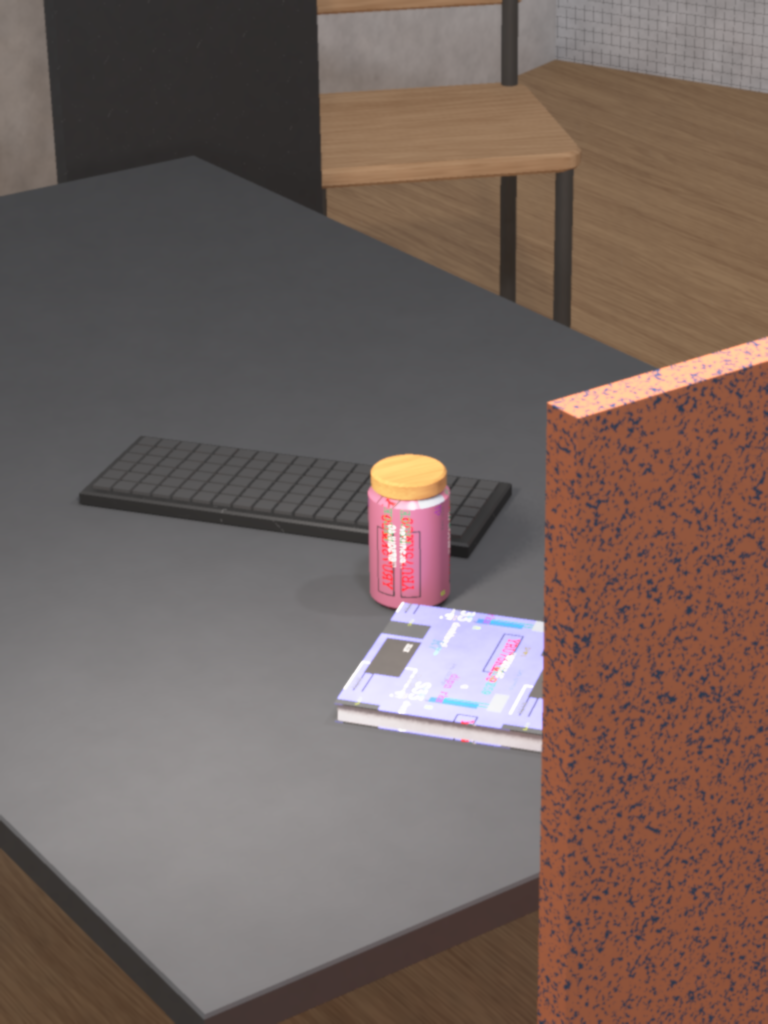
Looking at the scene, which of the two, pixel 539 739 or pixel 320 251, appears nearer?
pixel 539 739

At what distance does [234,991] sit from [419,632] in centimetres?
44.6

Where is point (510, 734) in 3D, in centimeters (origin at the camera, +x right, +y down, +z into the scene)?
(9.1, 16.0, 170.7)

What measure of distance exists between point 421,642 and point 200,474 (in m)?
0.368

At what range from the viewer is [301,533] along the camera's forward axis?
6.653 feet

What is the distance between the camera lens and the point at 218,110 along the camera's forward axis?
10.986 ft

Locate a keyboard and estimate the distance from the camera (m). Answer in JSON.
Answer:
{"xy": [271, 492], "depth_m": 2.070}

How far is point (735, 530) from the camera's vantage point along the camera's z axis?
1.021 metres

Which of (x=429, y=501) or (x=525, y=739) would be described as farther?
(x=429, y=501)

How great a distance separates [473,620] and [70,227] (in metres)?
1.108

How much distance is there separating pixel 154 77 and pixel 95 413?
43.82 inches

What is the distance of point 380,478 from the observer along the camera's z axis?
1862 mm

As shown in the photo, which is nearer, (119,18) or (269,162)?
(119,18)

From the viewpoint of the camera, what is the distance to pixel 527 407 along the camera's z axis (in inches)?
89.60

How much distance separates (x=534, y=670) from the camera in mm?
1781

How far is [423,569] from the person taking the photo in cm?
188.1

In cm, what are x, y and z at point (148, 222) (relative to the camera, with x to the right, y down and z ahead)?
(-27.7, -34.1, 279.4)

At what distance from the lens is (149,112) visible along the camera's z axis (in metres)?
3.285
